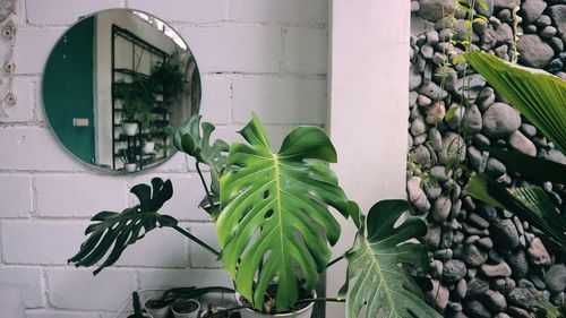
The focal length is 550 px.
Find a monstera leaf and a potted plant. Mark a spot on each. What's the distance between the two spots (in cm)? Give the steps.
Monstera leaf: at (277, 212), depth ≈ 121.6 cm
Potted plant: at (280, 226), depth ≈ 120.2 cm
Offset in the image plane ≈ 3.1 cm
Depth offset = 121.6 - 120.2 = 1.4 cm
Straight-line distance = sqrt(offset in the image plane^2 + depth offset^2) = sqrt(3.1^2 + 1.4^2) = 3.4 cm
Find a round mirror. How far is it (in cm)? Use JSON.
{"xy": [119, 89], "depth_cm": 182.7}
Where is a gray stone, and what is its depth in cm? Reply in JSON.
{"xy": [500, 120], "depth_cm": 174.4}
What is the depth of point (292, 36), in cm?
181.3
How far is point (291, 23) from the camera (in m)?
1.81
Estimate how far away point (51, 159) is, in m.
1.87
